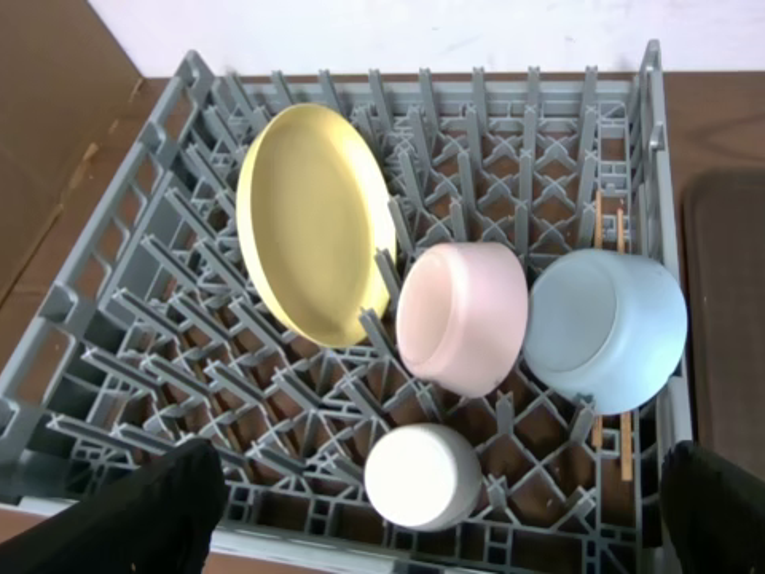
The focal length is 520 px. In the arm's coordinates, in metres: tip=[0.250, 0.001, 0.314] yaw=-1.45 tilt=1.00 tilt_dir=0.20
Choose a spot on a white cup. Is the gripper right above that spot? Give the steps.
White cup: at (423, 469)
Going straight down, the gripper lands at: (484, 561)
Error right in the picture ~ -0.032 m
Error up in the picture ~ 0.044 m
Picture right, in the arm's axes = (cos(yaw), sin(yaw)) = (cos(-1.45), sin(-1.45)) = (0.121, -0.993)
Picture up, in the arm's axes = (-sin(yaw), cos(yaw)) = (0.993, 0.121)
Move = error right * picture right + error up * picture up = -0.032 * (0.121, -0.993) + 0.044 * (0.993, 0.121) = (0.040, 0.037) m
Target = tip + move = (0.250, 0.001) + (0.040, 0.037) = (0.290, 0.038) m
Length of the move = sqrt(0.040**2 + 0.037**2) = 0.054 m
Lined up (within 0.02 m)? 0.054 >= 0.02, so no
